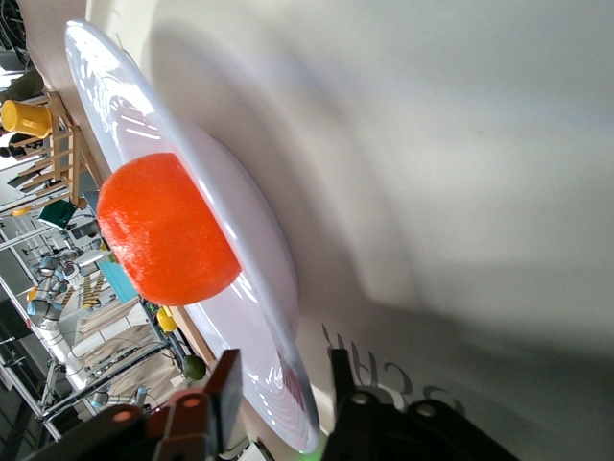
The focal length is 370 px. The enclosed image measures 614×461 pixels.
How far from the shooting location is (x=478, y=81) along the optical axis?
0.214 ft

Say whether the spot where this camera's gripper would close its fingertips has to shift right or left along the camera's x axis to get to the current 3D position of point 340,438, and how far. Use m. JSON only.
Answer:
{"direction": "right", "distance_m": 0.018}

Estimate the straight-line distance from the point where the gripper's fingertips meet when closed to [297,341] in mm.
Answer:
62

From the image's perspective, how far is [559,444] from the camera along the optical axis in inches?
3.58

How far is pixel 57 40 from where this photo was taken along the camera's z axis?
0.487 meters

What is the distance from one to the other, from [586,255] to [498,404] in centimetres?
5.8

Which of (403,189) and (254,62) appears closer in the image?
(403,189)

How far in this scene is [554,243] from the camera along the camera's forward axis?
6.8 centimetres

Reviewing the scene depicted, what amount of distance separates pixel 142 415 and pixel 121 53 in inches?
4.38

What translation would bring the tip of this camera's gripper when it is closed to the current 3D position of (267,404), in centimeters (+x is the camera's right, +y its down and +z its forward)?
(-1.3, 3.7, 4.4)

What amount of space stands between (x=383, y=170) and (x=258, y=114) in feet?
0.196

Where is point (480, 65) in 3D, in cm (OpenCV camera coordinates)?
(2.9, -2.9, 6.3)

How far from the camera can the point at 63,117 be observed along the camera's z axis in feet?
2.824

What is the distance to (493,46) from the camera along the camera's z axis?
0.060 metres

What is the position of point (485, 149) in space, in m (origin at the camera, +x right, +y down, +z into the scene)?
(0.034, -0.016, 0.070)

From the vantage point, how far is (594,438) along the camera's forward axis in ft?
0.268

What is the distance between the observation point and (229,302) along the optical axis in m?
0.253

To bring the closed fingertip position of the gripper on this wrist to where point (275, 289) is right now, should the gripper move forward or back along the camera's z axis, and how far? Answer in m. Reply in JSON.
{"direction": "back", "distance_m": 0.027}

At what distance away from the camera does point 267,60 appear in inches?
4.49

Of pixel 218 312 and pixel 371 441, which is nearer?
pixel 371 441

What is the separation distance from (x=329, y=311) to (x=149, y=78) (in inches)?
6.66

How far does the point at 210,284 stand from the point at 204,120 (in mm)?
78

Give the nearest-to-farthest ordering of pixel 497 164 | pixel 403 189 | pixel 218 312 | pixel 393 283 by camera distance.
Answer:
pixel 497 164, pixel 403 189, pixel 393 283, pixel 218 312

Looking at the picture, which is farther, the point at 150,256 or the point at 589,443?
the point at 150,256

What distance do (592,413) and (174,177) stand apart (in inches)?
6.02

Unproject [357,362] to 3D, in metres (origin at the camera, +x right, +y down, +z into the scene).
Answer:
(0.022, 0.059, 0.168)

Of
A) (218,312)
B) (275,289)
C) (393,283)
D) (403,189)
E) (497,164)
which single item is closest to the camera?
(497,164)
